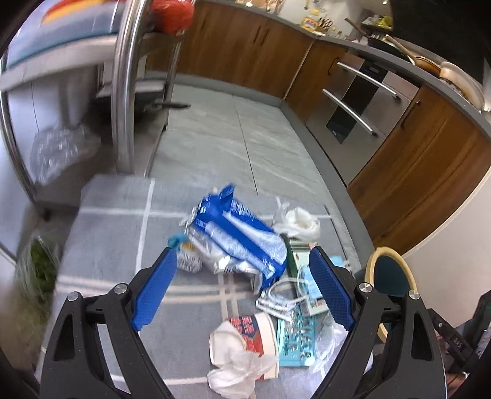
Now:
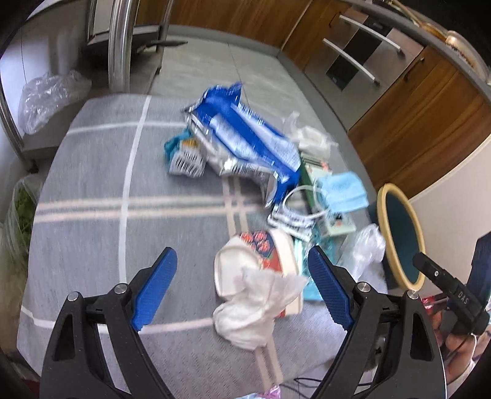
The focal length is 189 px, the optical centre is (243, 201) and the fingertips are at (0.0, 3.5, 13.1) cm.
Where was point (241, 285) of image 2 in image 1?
[228, 359]
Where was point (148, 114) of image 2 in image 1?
[152, 201]
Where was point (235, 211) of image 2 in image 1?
[228, 298]
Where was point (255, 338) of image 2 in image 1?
[239, 393]
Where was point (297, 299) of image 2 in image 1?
[273, 368]
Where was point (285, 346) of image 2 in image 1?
[265, 398]
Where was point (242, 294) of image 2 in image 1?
[229, 364]
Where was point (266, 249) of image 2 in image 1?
[250, 331]
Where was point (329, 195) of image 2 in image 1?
[310, 282]
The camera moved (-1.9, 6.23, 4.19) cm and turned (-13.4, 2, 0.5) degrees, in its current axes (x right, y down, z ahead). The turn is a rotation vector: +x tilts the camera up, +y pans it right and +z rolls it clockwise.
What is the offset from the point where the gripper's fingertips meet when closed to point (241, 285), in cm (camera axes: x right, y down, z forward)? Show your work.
In image 1: (228, 359)
Lens distortion: too large to triangulate
Estimated depth: about 14.5 cm
Right of the camera: about -0.2 cm
Down from the camera: about 6.9 cm
From the fingertips = (right, down, depth) - fingertips = (-0.2, 6.9, 14.5) - (0.0, 3.5, 13.1) = (-0.2, 3.4, 1.4) cm
Would the fingertips close on that exact spot? no
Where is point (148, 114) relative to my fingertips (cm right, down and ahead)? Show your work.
In image 1: (152, 201)
Lens distortion: too large to triangulate
Estimated depth: about 22.4 cm
Right of the camera: about -13.5 cm
Down from the camera: about -12.4 cm
From the fingertips = (right, down, depth) - fingertips = (-13.5, -12.4, 22.4) - (0.0, 3.5, 13.1) = (-13.5, -15.9, 9.3) cm
Would the fingertips close on that exact spot? no
